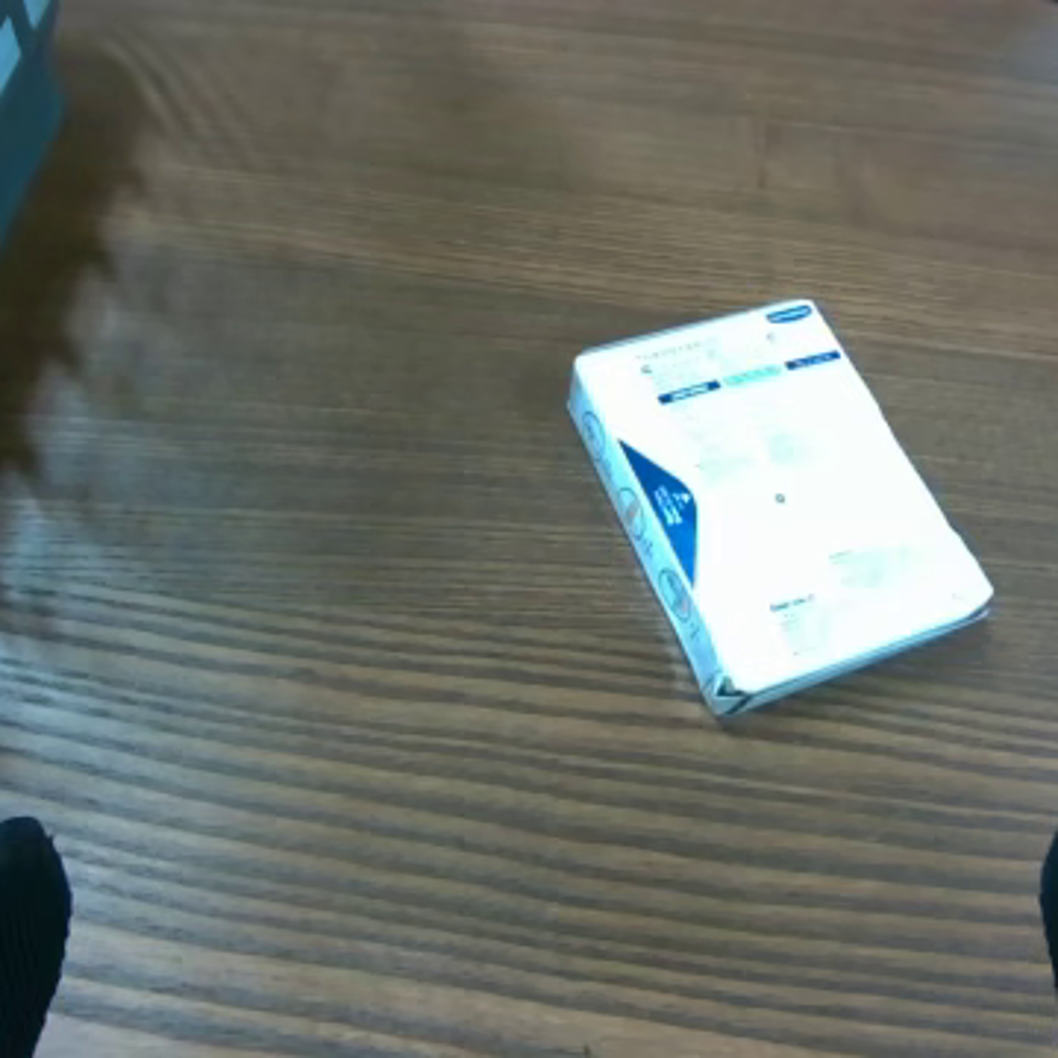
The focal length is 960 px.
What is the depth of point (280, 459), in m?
0.276
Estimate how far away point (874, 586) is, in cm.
24.8
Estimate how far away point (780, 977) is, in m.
0.224
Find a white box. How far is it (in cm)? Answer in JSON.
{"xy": [809, 562], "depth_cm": 24.9}
